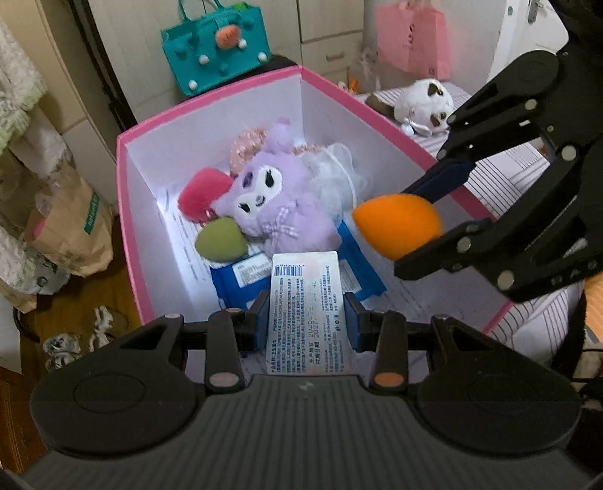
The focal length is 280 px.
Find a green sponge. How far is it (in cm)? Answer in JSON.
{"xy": [220, 239], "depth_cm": 23.4}
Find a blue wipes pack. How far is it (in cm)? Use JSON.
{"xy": [241, 277], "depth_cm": 23.0}
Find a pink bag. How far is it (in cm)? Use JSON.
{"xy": [413, 35], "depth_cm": 76.7}
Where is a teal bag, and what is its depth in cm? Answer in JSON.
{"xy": [216, 49], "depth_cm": 63.7}
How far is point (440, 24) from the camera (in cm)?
64.9
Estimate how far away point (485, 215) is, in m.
0.150
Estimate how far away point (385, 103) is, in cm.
40.8
